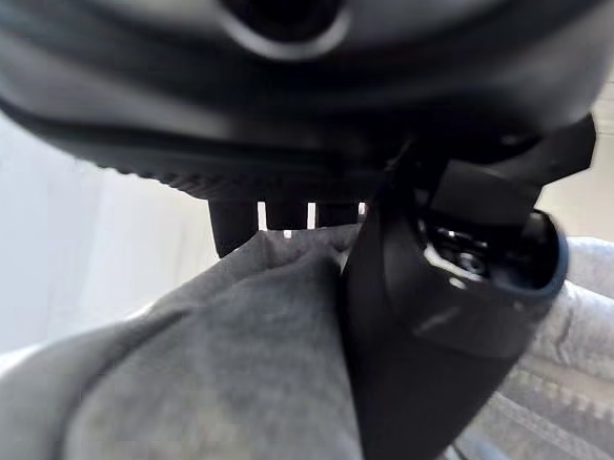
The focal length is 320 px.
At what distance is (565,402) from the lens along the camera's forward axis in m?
0.09

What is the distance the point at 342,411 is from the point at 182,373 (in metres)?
0.03

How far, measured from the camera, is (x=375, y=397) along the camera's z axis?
0.07 m

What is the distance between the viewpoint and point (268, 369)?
0.07 meters

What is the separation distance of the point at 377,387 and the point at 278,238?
56 mm

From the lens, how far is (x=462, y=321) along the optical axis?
0.06 metres

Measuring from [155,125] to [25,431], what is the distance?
2.43 inches

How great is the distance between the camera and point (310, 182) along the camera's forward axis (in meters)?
0.08

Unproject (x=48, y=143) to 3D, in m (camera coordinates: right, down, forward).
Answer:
(-0.051, -0.017, 0.067)

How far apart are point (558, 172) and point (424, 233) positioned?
3.2 centimetres

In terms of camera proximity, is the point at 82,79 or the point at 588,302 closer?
the point at 82,79

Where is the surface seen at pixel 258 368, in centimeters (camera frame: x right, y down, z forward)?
(-1.0, 2.9, 6.8)

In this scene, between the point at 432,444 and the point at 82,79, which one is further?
the point at 432,444

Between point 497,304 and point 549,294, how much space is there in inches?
0.43

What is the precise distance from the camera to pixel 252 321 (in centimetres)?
7.7

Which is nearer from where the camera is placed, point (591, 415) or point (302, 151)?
point (302, 151)

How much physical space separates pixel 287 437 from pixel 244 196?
5.8cm

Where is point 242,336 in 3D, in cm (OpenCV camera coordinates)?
(-1.5, 2.4, 7.4)

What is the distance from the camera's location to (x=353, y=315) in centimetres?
7.8

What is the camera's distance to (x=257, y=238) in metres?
0.11

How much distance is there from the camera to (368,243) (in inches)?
2.96
